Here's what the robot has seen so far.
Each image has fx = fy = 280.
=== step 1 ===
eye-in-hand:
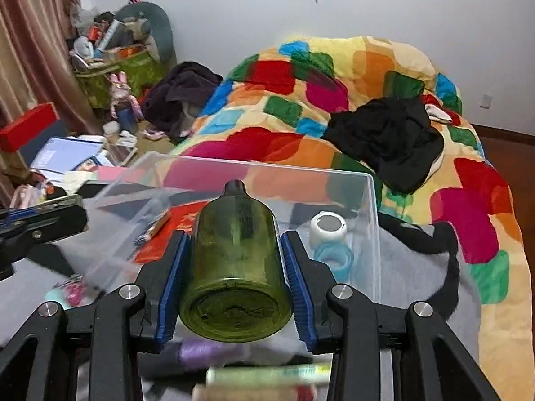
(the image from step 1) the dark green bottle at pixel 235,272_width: 3.5 cm
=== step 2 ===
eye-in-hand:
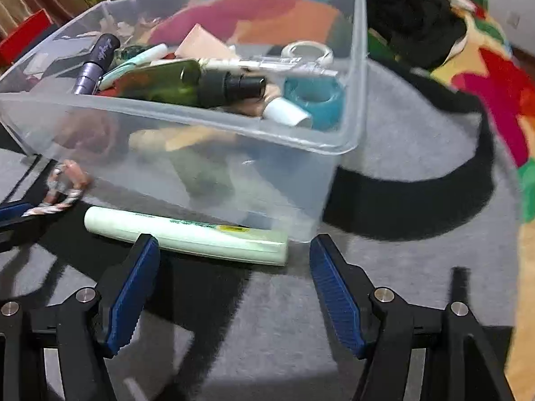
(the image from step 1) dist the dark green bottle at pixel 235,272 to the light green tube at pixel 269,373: 12.5 cm
